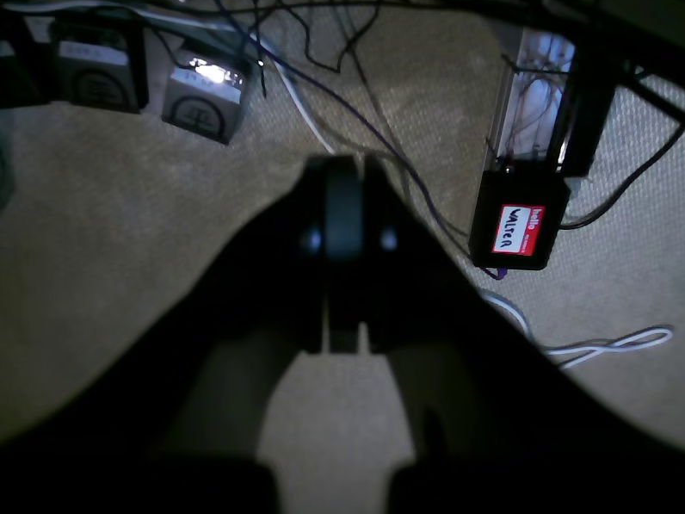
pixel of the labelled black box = (518,229)
